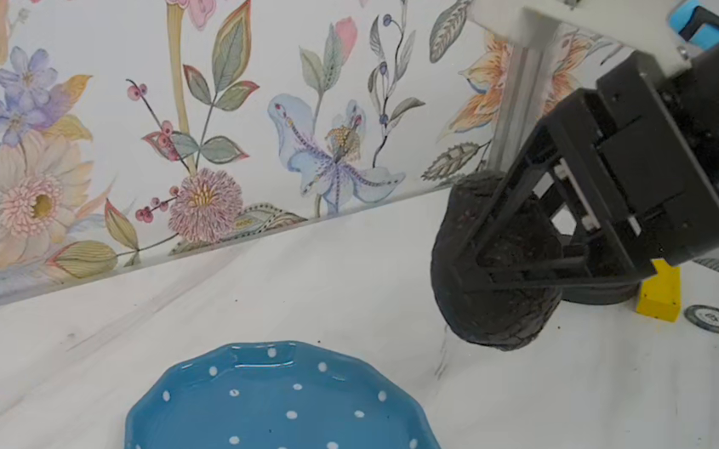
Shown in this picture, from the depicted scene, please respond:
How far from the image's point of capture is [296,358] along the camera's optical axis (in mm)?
418

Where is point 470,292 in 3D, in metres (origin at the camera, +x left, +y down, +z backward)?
(-0.047, 0.030, -0.270)

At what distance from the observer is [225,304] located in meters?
0.506

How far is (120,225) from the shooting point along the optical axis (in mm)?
558

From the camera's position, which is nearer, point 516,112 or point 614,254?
point 614,254

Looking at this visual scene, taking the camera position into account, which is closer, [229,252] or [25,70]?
[25,70]

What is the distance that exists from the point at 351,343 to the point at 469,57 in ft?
1.502

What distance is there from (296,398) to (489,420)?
0.137 metres

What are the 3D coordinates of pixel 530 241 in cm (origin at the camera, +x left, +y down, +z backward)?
(-6.8, 0.9, -26.3)

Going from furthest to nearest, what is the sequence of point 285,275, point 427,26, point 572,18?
point 427,26
point 285,275
point 572,18

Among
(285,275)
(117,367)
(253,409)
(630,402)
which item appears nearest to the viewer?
(253,409)

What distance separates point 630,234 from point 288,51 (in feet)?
1.553

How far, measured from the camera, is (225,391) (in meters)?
0.382

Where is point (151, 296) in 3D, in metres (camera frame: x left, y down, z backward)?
(0.192, 0.061, -0.503)

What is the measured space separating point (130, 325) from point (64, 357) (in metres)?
0.064

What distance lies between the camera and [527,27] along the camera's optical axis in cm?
26.5

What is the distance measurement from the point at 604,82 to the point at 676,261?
6.2cm

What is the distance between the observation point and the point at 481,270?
270 millimetres

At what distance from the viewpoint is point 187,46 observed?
55.5 centimetres

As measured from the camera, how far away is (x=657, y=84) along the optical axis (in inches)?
8.84

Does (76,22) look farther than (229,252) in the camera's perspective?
No

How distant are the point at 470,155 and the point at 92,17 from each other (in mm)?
552

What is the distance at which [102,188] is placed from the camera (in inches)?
21.05
